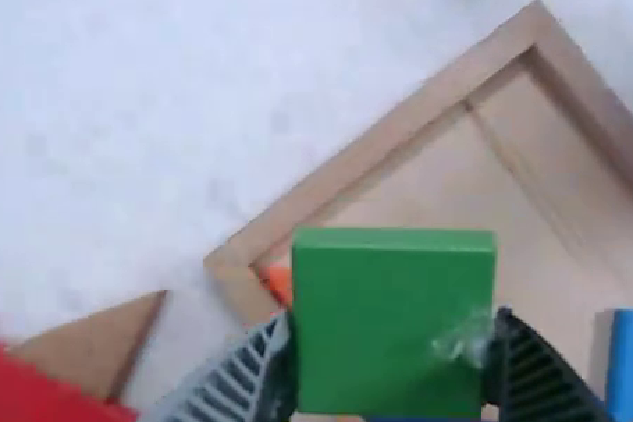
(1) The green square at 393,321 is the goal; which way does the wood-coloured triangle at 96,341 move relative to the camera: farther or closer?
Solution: closer
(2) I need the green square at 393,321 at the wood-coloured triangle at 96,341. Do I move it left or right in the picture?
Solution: left
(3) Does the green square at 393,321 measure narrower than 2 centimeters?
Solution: nope
